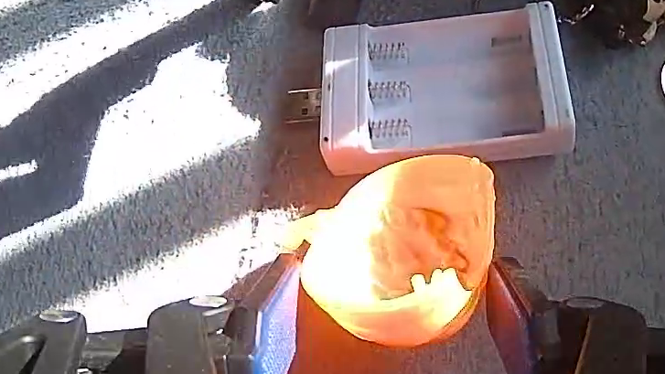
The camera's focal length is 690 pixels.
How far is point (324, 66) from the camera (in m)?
0.213
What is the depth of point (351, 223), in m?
0.144
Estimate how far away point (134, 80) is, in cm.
22.2
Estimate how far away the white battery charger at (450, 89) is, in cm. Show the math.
Physical span ≈ 7.5 cm
Edges: (319, 104), (567, 76)
Apparent span = √((567 − 319)² + (104 − 76)²) = 250 px
Distance from the camera = focal length × physical span / apparent span = 690 × 7.5 / 250 = 20.7 cm
